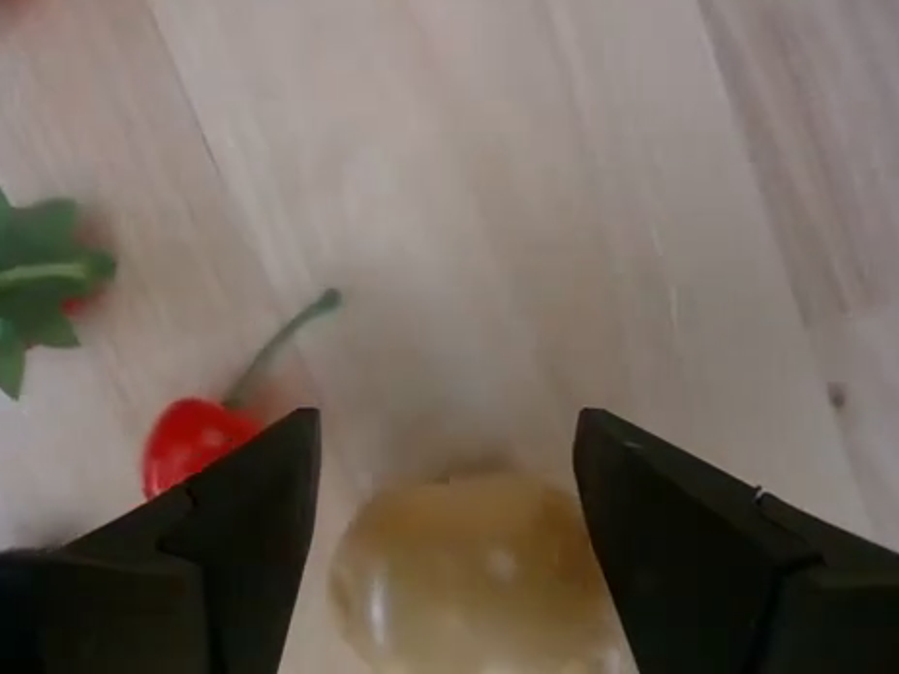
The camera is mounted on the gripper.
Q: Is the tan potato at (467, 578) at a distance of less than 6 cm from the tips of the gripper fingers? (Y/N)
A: Y
